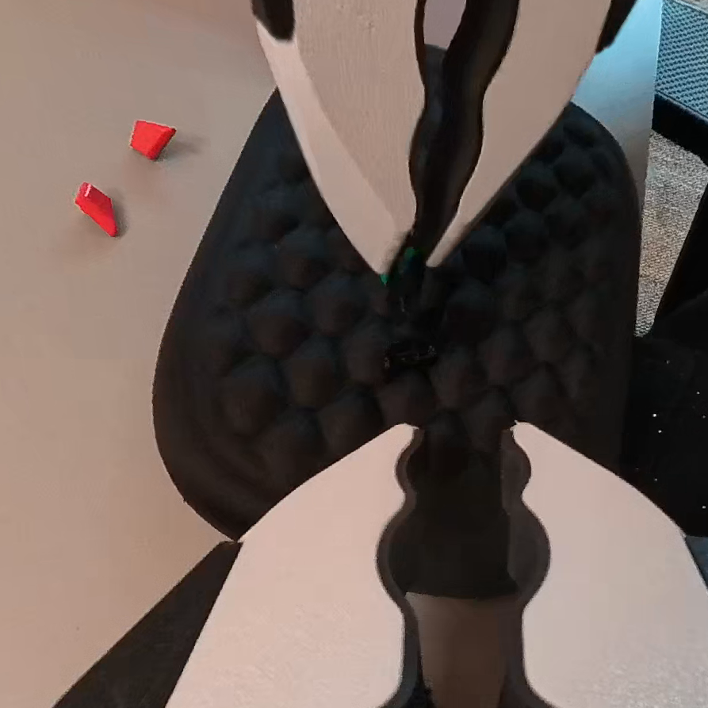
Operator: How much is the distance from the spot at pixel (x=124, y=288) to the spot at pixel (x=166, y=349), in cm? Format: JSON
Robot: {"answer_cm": 3.5}
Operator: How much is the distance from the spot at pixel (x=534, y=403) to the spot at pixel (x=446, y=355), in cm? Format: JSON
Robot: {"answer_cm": 2.7}
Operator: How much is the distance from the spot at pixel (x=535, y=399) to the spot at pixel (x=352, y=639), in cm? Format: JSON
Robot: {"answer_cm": 10.8}
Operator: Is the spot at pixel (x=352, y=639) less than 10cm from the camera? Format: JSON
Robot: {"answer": true}
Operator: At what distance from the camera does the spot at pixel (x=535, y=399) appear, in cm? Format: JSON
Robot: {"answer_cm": 16.7}
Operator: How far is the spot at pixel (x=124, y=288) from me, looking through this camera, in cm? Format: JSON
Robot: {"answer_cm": 19.6}
